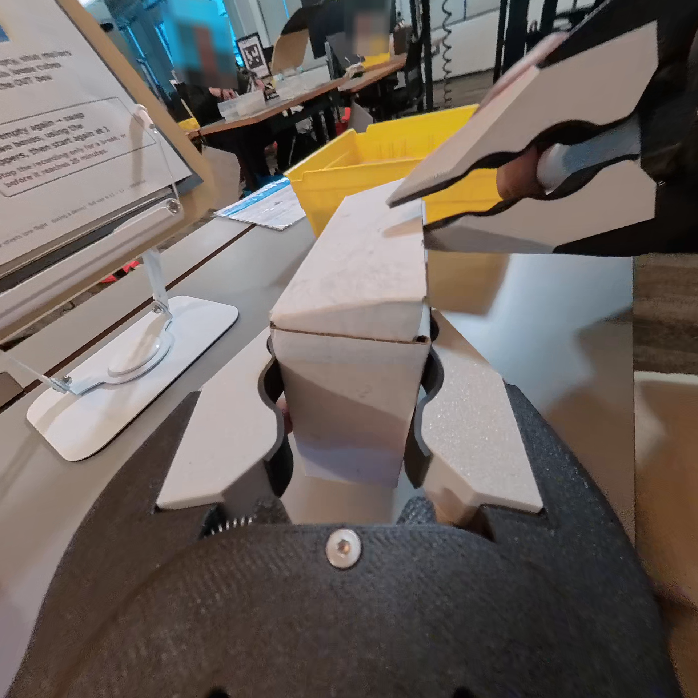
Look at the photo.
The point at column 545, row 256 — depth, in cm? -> 32 centimetres
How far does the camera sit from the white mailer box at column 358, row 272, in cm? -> 10 centimetres
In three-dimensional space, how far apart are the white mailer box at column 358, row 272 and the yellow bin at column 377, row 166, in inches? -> 12 inches
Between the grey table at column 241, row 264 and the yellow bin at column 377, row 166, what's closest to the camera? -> The yellow bin
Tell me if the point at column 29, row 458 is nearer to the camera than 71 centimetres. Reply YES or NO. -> YES
